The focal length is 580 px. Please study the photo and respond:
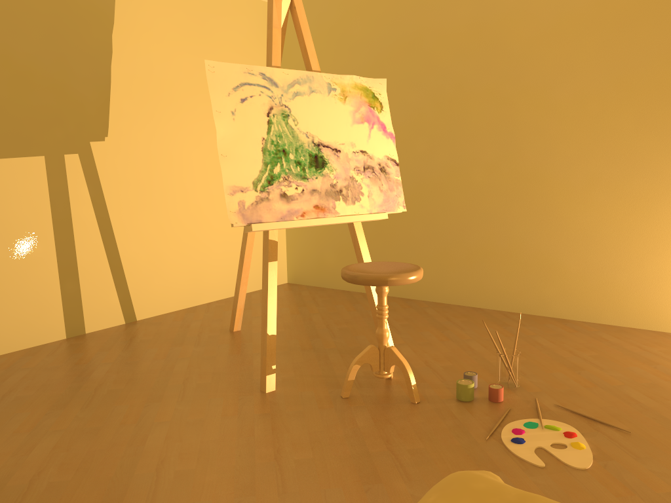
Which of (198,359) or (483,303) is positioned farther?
(483,303)

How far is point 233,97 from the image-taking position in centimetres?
254

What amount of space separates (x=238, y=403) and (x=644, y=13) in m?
2.98

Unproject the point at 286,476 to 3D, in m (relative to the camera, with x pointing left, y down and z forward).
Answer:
(0.16, 0.72, 1.85)

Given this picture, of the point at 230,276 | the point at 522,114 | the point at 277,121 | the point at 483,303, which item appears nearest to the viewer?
the point at 277,121

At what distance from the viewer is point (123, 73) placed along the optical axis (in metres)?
3.65

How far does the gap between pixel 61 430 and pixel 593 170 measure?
3098 millimetres

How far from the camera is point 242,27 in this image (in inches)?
174

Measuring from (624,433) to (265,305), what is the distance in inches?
59.3

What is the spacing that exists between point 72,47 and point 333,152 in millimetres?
1762

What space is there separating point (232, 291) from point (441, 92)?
2.15 meters

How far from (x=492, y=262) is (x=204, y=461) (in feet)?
8.35

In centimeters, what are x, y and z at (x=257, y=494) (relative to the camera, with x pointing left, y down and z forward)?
(23, 73, 175)

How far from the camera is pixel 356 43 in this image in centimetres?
434

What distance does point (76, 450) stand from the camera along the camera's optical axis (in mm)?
2051

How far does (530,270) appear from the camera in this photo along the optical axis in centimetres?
377

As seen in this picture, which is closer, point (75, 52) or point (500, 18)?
point (75, 52)

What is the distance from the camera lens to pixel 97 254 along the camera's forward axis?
3596 mm

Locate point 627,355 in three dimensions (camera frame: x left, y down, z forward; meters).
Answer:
(-1.48, 0.53, 2.94)

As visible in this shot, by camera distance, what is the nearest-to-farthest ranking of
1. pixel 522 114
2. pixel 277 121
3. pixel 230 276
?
pixel 277 121 < pixel 522 114 < pixel 230 276

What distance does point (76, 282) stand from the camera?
138 inches

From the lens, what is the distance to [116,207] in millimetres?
3680

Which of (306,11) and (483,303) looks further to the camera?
(306,11)
